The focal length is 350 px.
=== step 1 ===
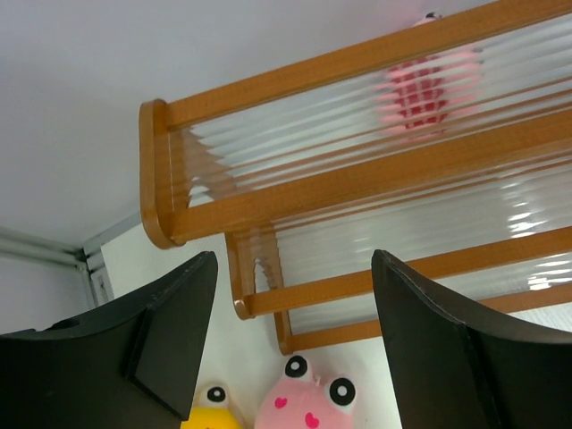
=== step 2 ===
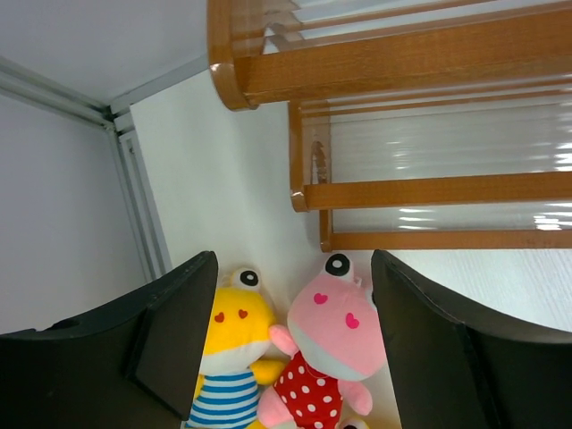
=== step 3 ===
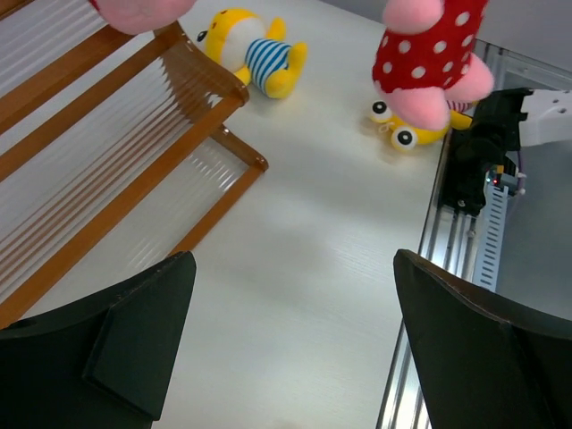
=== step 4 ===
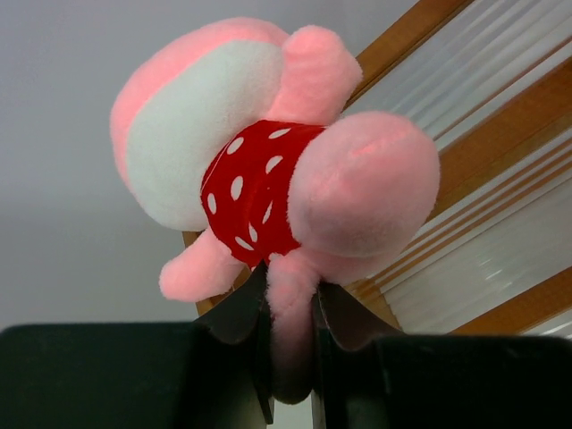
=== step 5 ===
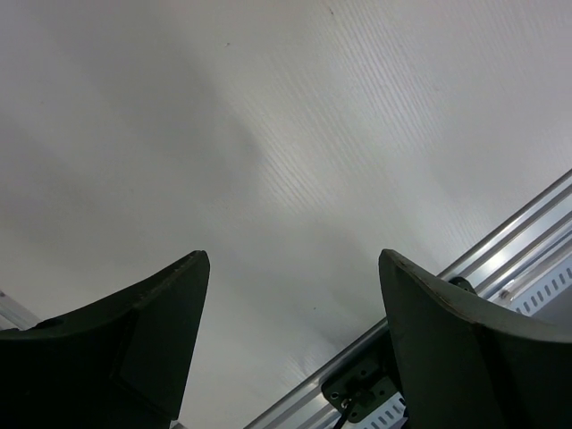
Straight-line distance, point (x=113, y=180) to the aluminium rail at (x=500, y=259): 39.5cm.
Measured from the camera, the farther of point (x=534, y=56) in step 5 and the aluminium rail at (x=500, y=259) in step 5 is the aluminium rail at (x=500, y=259) in step 5.
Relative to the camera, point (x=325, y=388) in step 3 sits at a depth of 46.9cm.
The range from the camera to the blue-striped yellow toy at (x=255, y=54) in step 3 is 56.9cm.
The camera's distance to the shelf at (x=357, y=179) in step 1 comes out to 20.3cm.
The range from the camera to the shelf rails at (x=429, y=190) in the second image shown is 25.9cm.
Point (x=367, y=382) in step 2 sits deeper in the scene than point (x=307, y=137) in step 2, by 12.4cm.
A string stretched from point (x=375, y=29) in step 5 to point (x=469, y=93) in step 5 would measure 10.8cm.
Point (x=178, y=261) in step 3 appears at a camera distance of 13.1cm.
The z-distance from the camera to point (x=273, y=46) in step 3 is 56.9cm.
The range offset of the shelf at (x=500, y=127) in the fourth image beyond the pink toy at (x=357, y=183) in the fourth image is 5.5cm.
